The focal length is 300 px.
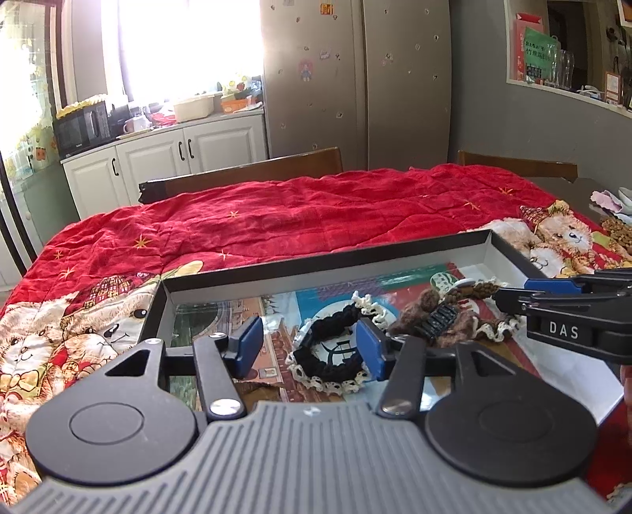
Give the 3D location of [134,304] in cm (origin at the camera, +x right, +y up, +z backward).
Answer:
(-17.5, -5.2, -24.7)

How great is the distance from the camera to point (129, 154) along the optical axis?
142.2 centimetres

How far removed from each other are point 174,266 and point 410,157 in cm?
132.6

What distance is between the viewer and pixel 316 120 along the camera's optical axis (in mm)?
1212

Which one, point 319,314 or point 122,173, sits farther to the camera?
point 122,173

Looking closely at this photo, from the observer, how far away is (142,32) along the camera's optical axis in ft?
4.52

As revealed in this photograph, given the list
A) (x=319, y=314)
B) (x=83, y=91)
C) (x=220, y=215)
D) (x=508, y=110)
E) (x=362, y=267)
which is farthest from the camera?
(x=83, y=91)

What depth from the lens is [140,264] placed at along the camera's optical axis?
12.20 inches

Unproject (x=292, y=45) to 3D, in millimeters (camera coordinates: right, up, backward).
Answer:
(-85, 861, -1010)

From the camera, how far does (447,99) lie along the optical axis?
1232mm

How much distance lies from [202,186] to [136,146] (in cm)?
120.7

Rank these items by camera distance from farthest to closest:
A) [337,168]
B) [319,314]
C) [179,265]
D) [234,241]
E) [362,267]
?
[337,168], [234,241], [179,265], [362,267], [319,314]

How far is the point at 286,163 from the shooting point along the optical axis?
62.0 centimetres

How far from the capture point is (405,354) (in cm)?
8.9

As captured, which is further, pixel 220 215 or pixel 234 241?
pixel 220 215

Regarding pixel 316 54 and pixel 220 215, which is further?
pixel 316 54

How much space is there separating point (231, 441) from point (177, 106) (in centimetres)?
181.5

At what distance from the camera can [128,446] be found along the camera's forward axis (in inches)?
1.60

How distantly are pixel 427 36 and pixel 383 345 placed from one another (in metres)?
1.51

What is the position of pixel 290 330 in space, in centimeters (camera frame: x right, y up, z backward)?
(-1.7, -6.0, -21.9)

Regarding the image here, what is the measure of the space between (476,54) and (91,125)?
7.035 feet

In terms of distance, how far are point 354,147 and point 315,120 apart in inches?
8.69

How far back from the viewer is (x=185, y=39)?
1.49m
